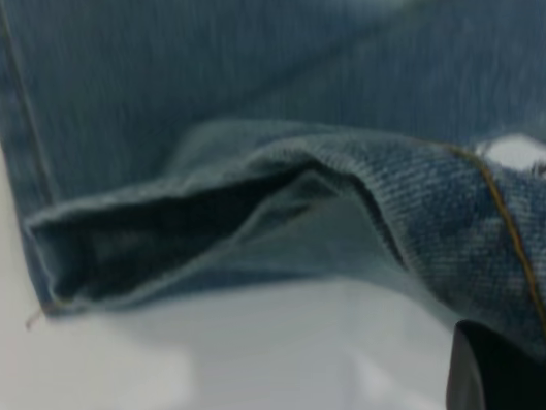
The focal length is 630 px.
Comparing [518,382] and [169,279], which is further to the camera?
[169,279]

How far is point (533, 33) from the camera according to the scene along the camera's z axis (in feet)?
0.947

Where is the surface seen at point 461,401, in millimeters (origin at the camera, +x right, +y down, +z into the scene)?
(35, 37, 118)

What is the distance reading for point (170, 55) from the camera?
0.266 m

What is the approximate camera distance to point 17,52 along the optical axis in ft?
0.852

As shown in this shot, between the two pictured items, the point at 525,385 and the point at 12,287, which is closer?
the point at 525,385

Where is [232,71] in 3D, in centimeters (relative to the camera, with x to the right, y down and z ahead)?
(-1.7, -5.6, 27.0)

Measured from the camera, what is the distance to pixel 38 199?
252 mm

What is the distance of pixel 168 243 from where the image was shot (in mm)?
252

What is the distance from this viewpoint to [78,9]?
0.263 meters

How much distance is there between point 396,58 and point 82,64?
132 mm

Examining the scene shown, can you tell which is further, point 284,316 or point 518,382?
point 284,316

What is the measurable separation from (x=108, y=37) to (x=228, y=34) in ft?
0.161

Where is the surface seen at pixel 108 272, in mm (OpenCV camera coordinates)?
(-64, 26, 248)

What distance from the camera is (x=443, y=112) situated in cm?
27.6

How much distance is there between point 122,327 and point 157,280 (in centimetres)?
2.4

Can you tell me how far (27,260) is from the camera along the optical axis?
24.8 centimetres

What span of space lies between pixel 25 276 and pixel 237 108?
10.8 cm

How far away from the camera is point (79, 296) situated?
0.804 ft

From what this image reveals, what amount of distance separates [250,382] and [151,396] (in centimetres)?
3.9

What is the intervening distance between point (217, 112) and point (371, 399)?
0.443ft
